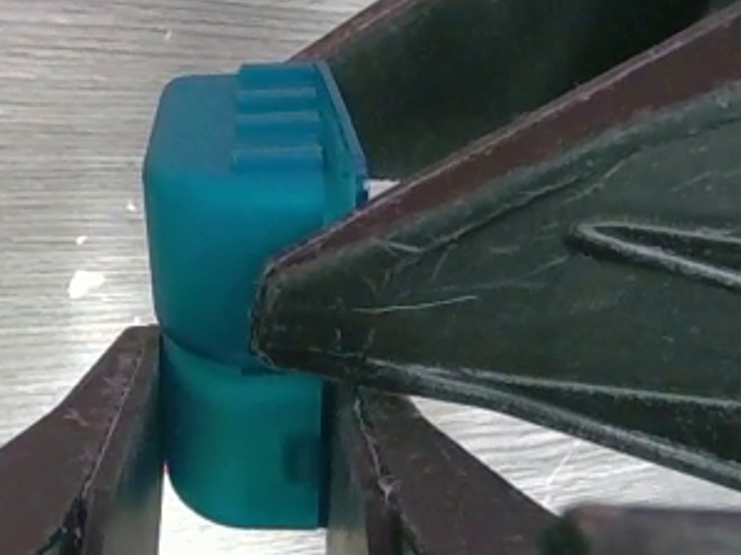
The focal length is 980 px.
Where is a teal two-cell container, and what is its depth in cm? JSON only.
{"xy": [254, 158], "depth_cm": 11.3}
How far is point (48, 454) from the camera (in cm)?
9.7
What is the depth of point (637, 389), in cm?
11.1
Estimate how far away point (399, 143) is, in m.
0.149
